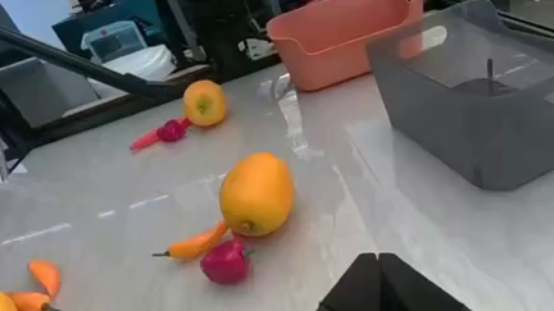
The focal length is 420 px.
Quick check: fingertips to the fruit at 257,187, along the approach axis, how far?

Around 196 mm forward.

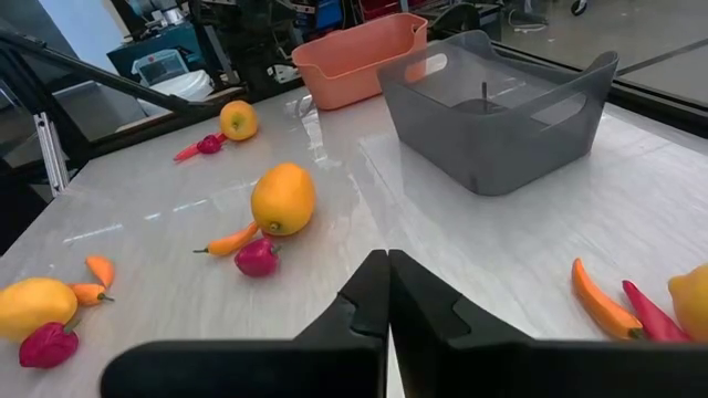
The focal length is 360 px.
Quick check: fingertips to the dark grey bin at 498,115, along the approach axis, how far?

Around 158 mm forward.

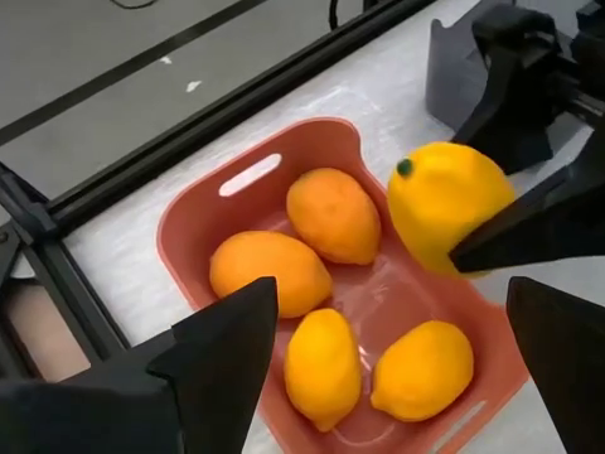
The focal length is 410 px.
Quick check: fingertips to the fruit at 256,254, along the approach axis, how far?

Around 139 mm forward.

